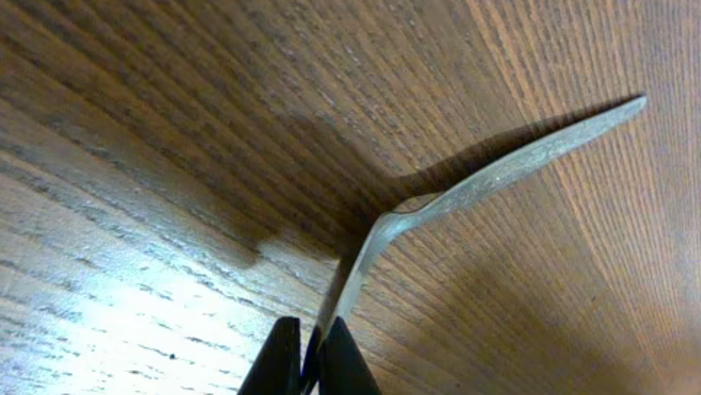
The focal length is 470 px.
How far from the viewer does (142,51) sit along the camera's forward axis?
0.066m

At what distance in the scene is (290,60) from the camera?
0.079 metres

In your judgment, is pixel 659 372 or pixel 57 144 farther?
pixel 659 372

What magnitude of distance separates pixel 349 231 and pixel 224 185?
0.035 meters

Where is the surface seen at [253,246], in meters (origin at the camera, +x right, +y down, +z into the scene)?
(-0.020, 0.010, 0.097)

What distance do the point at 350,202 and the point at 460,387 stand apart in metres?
0.121

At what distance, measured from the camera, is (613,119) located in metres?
0.140

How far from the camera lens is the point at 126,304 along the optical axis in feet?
0.290

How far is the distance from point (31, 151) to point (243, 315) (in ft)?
0.189

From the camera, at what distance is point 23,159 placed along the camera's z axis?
0.066 meters

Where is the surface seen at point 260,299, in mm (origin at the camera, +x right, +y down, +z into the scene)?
(-21, 23, 107)

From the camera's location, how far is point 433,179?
11.5 centimetres

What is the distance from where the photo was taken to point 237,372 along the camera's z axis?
0.385 ft

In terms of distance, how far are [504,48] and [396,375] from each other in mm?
107

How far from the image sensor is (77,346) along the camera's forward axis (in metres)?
0.088

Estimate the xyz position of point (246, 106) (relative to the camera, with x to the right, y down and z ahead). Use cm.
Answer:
(-1.8, -1.6, 7.9)

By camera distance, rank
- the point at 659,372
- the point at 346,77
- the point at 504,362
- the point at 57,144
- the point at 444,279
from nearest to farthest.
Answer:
the point at 57,144, the point at 346,77, the point at 444,279, the point at 504,362, the point at 659,372

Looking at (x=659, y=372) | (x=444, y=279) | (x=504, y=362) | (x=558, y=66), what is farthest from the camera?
(x=659, y=372)

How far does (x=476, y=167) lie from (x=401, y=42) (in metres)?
0.044

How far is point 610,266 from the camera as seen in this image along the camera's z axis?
0.663 ft

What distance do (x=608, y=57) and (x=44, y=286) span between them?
0.139 metres

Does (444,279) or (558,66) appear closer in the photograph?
(558,66)

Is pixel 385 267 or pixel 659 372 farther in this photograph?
pixel 659 372
